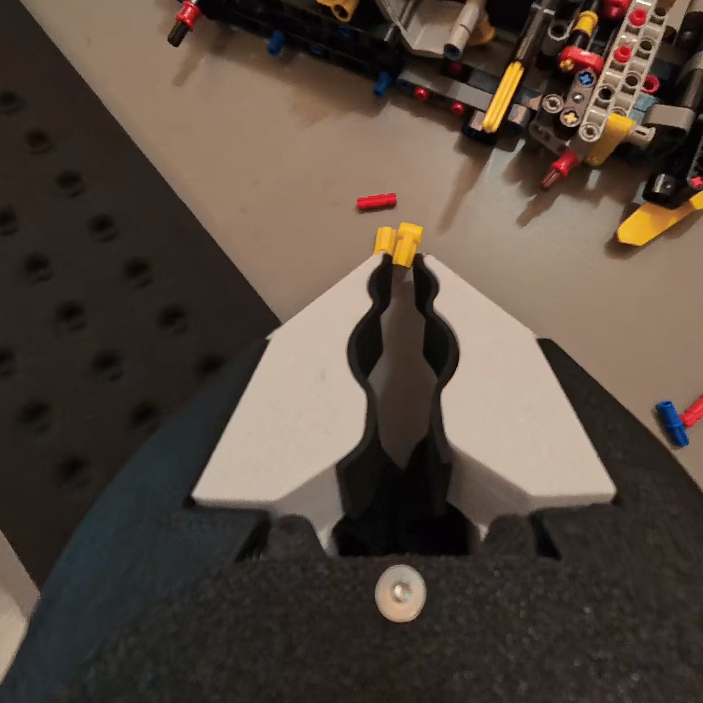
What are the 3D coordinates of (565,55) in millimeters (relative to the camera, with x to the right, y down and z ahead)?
(76, -106, 128)

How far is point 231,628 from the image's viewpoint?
53mm

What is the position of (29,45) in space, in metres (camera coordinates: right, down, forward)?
(-0.125, -0.123, 0.172)

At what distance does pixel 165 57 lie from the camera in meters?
0.18

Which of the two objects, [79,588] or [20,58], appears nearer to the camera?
[79,588]

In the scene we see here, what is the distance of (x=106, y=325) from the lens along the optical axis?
15.2 centimetres

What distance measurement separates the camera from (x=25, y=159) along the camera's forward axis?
0.528ft

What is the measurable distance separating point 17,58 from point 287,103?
10.1 cm

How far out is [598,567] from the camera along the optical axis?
55mm

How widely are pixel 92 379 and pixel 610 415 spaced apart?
0.15 metres

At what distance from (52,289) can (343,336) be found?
114 mm

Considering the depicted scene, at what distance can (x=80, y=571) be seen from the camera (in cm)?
6.5

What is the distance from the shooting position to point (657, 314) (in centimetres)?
14.4

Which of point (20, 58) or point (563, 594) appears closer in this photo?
point (563, 594)

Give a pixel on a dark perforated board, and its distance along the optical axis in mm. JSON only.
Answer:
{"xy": [14, 207], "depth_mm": 159}

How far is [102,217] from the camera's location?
0.16 m

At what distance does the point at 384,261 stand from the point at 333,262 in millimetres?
46
